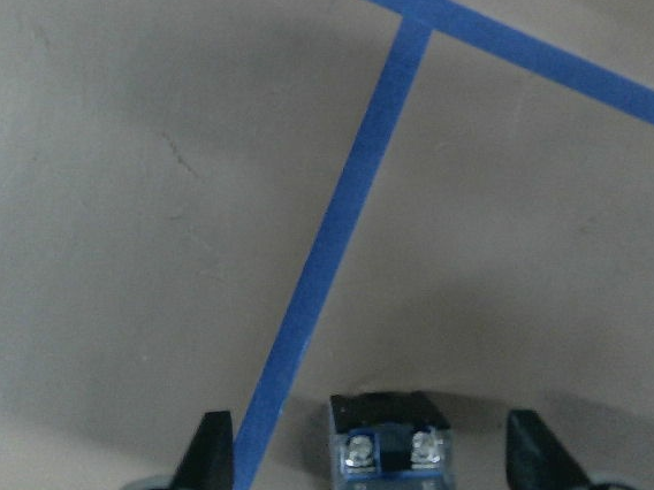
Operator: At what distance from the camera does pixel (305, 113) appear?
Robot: 16.2 cm
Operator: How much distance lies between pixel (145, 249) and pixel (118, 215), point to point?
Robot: 1.3 cm
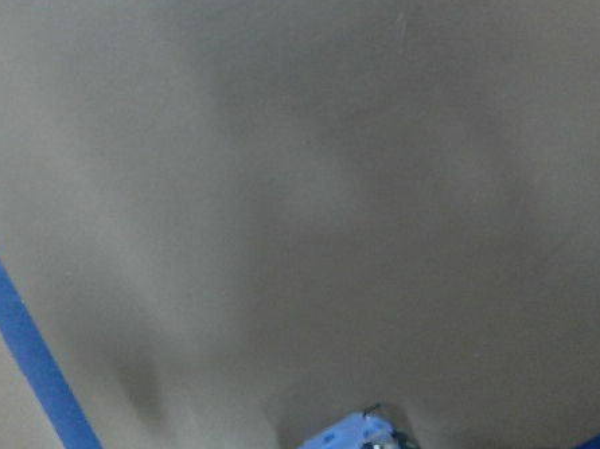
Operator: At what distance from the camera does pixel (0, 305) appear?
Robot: 17.7 cm
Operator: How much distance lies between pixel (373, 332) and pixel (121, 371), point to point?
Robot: 7.2 cm
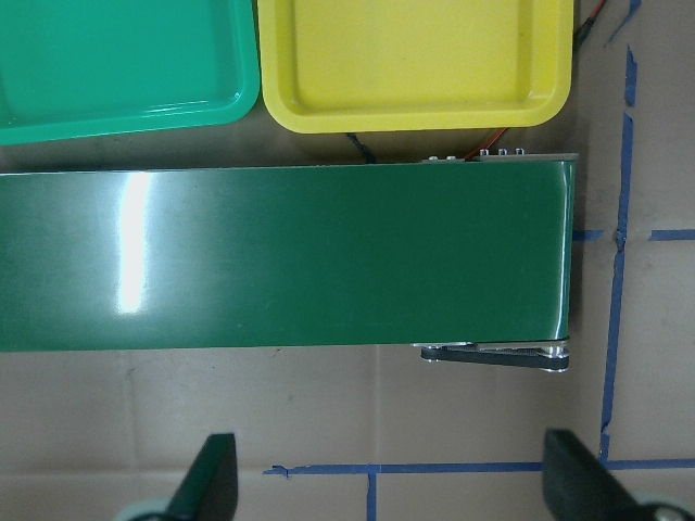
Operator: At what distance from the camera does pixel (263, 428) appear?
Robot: 51.2 cm
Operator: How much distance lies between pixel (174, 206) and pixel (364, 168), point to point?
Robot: 15.6 cm
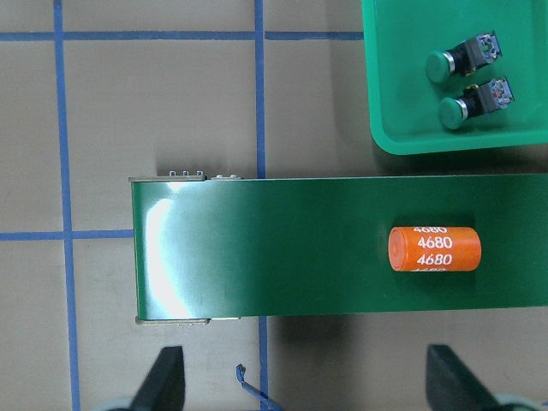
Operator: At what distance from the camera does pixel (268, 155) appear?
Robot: 49.2 cm
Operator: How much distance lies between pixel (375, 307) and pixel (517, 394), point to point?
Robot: 27.1 cm
